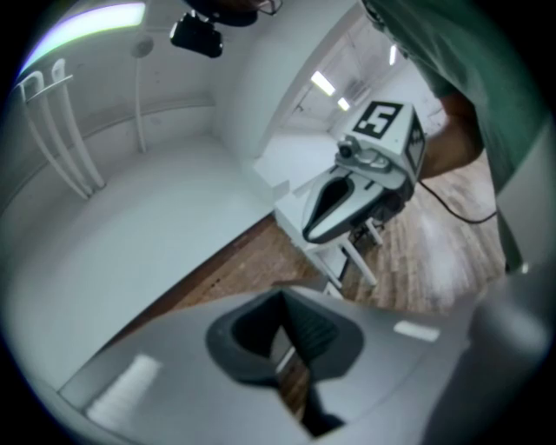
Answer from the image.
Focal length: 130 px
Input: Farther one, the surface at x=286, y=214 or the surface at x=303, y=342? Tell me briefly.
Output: The more distant is the surface at x=286, y=214.
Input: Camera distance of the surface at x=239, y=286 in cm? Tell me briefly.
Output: Estimated at 119.6cm.
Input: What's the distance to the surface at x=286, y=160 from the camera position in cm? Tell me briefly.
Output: Close to 229.4cm.
